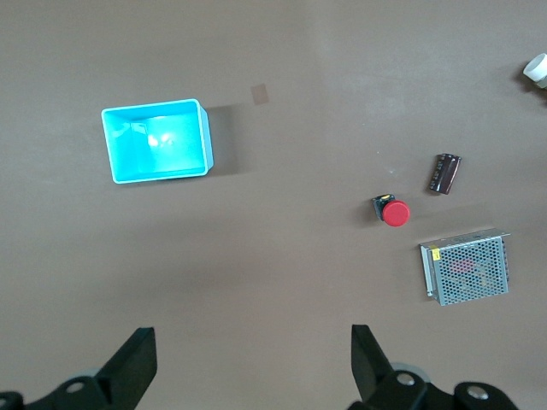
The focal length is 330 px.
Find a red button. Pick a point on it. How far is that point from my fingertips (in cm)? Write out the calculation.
Where the fingertips would meet: at (255, 333), depth: about 16.4 cm
Red button: at (396, 213), depth: about 47.6 cm
Ahead = object depth - fingertip depth = 47.6 - 16.4 = 31.2 cm
Right of the fingertips: about 18.3 cm
Down from the fingertips: about -5.5 cm
Straight-line distance = sqrt(ahead^2 + right^2 + down^2) = sqrt(31.2^2 + 18.3^2 + (-5.5)^2) = 36.6 cm
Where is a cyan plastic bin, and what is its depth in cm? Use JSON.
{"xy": [156, 141], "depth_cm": 54.4}
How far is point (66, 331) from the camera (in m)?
0.611
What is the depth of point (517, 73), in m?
0.505
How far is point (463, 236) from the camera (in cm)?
54.7
